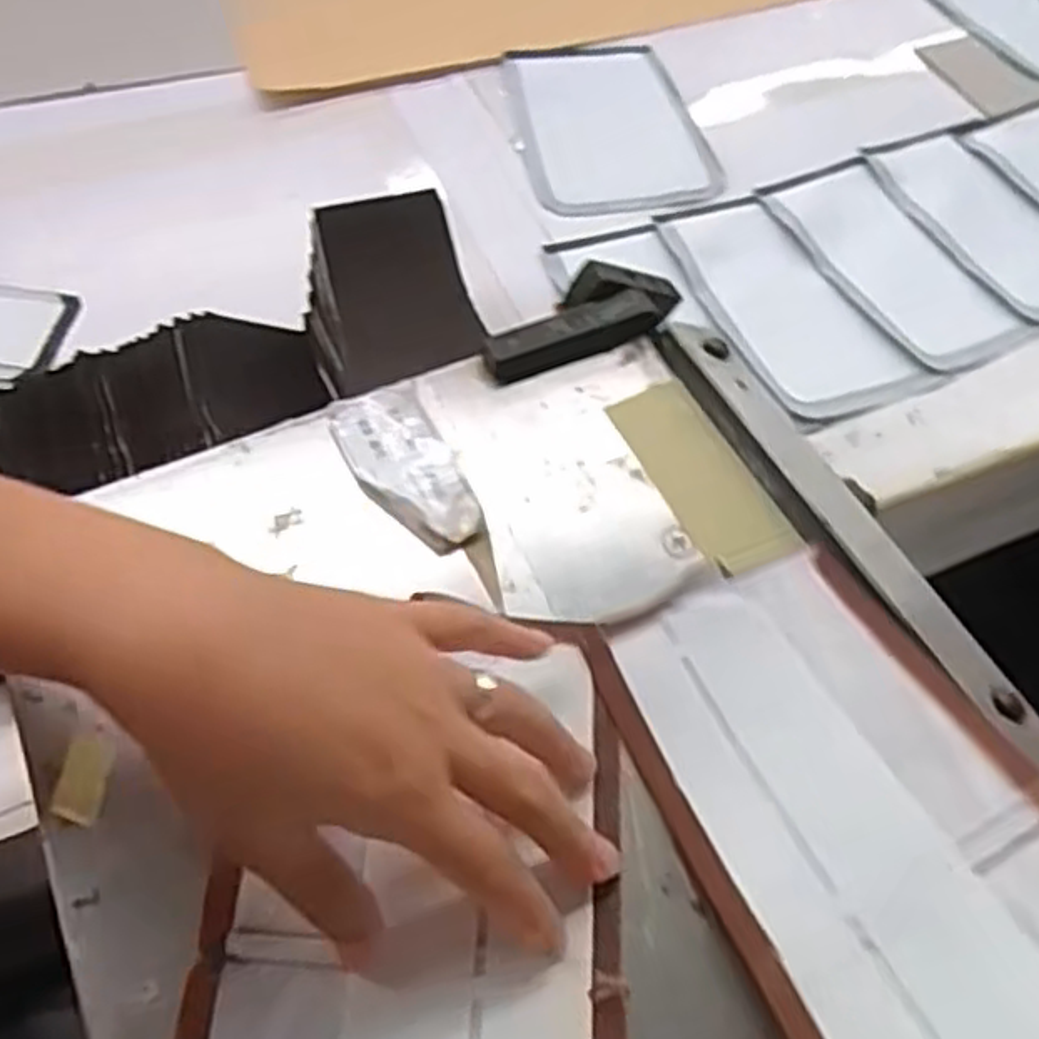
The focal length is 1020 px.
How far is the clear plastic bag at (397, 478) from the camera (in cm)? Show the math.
Endpoints: (360, 396), (457, 550)
True size ≈ 7.1 cm
Size in the image = √((457 − 360)² + (550 − 396)²) = 182 px
Depth = focal length × true size ÷ size in the image = 1020 × 7.1 ÷ 182 = 39.8 cm
